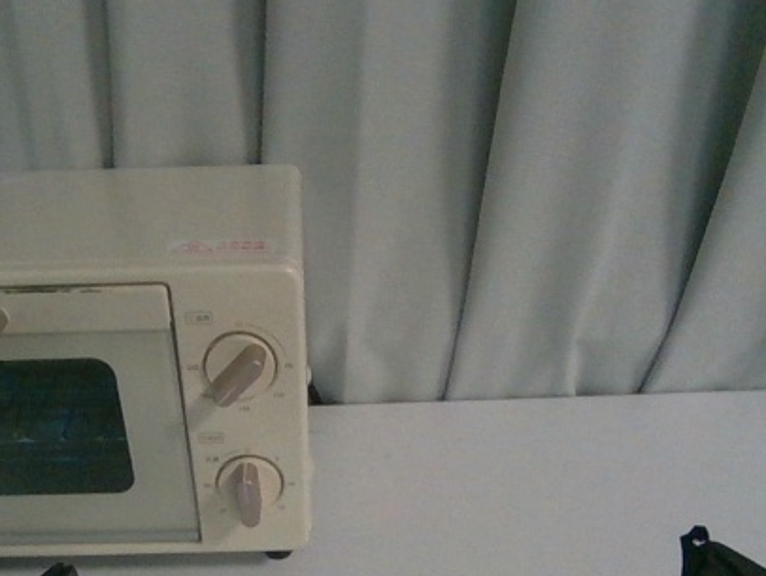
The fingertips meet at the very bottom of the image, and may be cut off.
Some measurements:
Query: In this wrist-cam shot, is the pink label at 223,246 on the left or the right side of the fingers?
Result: left
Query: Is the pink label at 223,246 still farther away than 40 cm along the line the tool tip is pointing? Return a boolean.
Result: false
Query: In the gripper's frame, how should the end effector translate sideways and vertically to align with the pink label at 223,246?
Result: left by 4.3 cm and down by 5.2 cm
